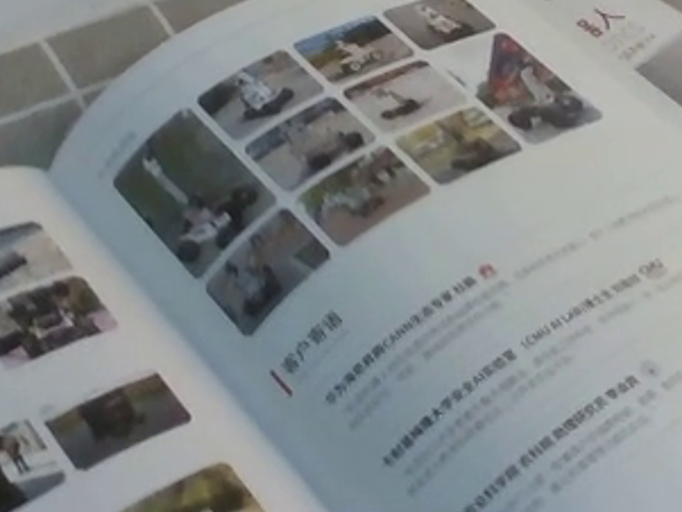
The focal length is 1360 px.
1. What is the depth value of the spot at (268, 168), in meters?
0.492 meters.
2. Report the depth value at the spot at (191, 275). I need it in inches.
19.0 inches.
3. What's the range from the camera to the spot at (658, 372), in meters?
0.429 meters.
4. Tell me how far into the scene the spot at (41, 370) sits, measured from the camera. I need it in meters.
0.452 meters.
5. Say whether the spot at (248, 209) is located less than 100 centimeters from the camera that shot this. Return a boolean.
True
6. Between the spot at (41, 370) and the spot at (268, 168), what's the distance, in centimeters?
10.6 centimeters.
